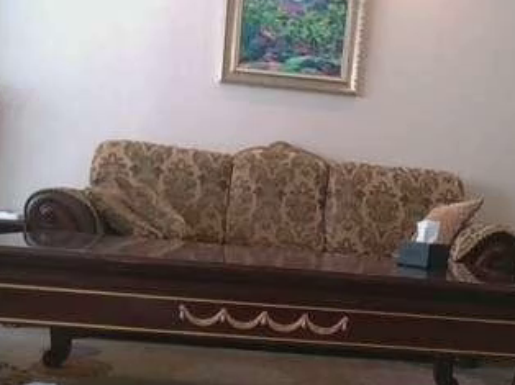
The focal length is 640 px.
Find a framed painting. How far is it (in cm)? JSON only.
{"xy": [292, 23], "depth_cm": 363.8}
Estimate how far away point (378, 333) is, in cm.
174.6
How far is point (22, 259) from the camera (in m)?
1.641
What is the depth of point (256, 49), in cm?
364.9
